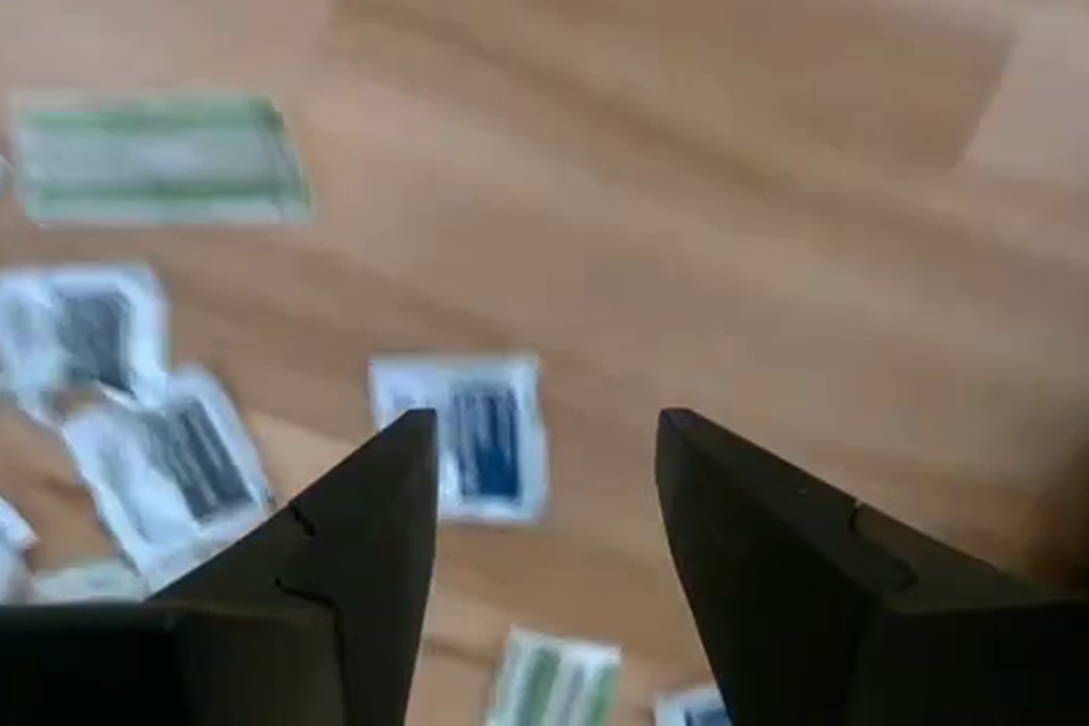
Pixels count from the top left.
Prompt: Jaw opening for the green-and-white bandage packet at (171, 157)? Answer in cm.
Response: Approx. 3.5 centimeters

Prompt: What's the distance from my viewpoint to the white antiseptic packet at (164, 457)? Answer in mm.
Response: Approx. 227 millimeters

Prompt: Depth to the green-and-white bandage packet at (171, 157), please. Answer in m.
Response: Approx. 0.213 meters

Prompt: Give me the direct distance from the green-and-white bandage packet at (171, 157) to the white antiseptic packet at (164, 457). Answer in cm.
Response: Approx. 9.0 centimeters

